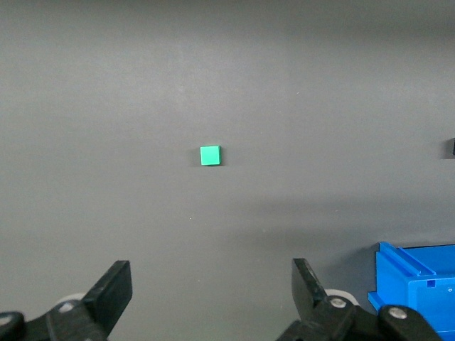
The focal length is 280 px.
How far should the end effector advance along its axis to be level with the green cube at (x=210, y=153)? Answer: Still 15.1 in.
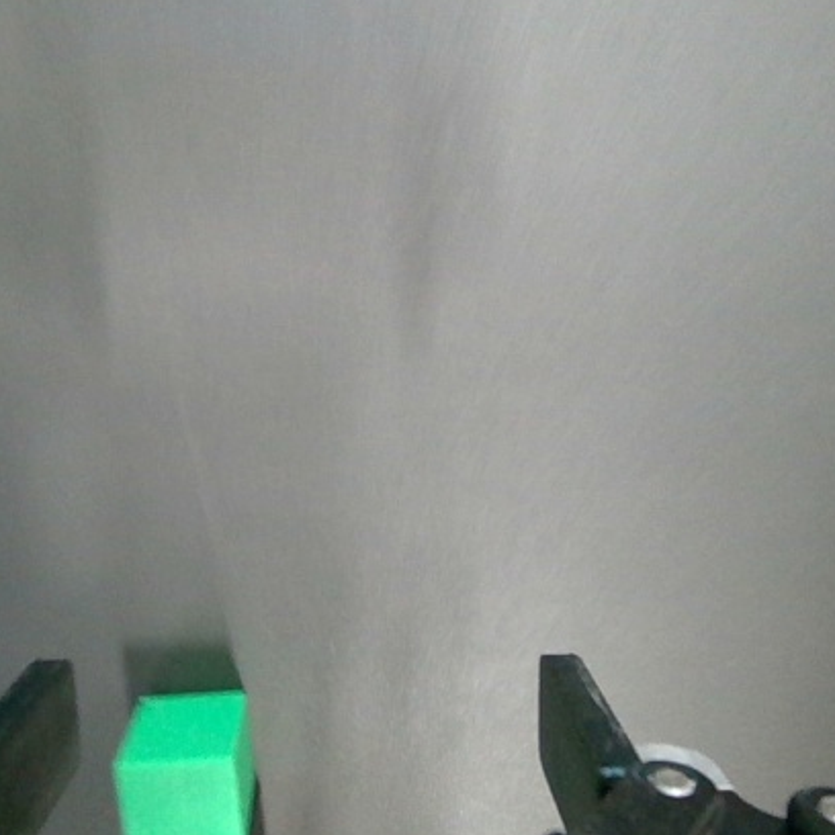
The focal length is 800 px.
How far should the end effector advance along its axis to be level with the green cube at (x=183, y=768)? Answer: Still 2.5 in.
